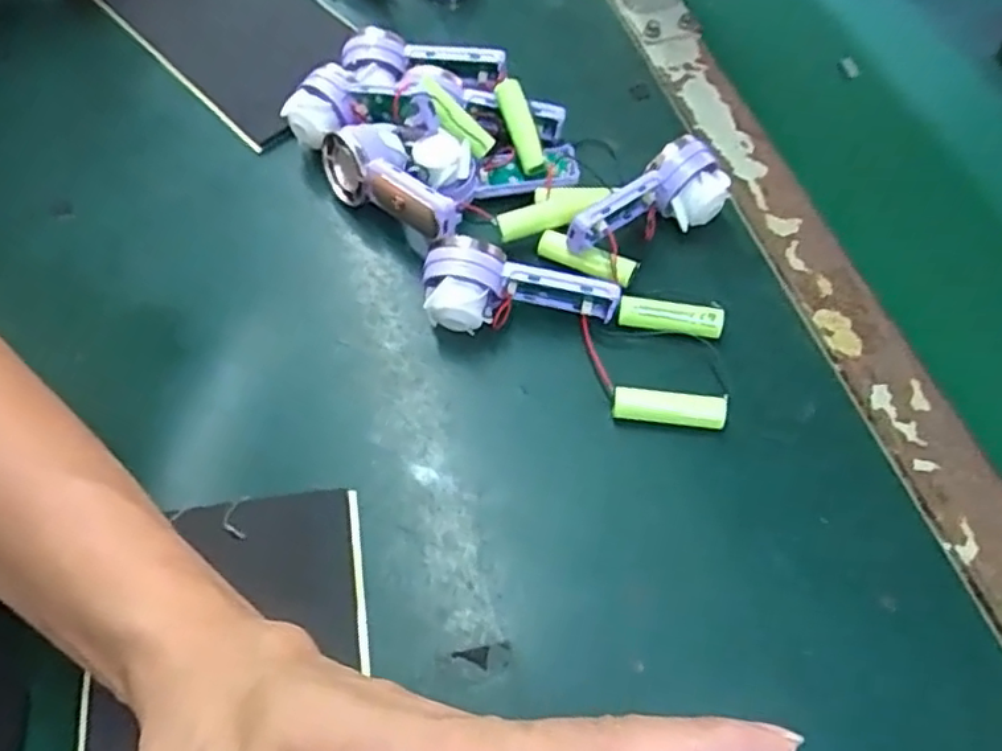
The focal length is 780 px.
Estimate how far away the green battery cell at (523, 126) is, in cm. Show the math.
Opposite edges: (504, 78), (538, 171)
True size ≈ 5.3 cm
Size in pixels = √((538 - 504)² + (171 - 78)²) = 99 px
Depth = focal length × true size / size in pixels = 780 × 5.3 / 99 = 41.8 cm
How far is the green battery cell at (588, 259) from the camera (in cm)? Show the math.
Opposite edges: (538, 241), (633, 276)
True size ≈ 5.1 cm
Size in pixels = √((633 - 538)² + (276 - 241)²) = 101 px
Depth = focal length × true size / size in pixels = 780 × 5.1 / 101 = 39.4 cm
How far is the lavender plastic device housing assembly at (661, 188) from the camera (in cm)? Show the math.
Opposite edges: (574, 253), (710, 147)
True size ≈ 8.7 cm
Size in pixels = √((710 - 574)² + (253 - 147)²) = 172 px
Depth = focal length × true size / size in pixels = 780 × 8.7 / 172 = 39.5 cm
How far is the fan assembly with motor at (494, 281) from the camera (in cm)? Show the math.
Opposite edges: (424, 260), (609, 321)
True size ≈ 9.5 cm
Size in pixels = √((609 - 424)² + (321 - 260)²) = 195 px
Depth = focal length × true size / size in pixels = 780 × 9.5 / 195 = 38.0 cm
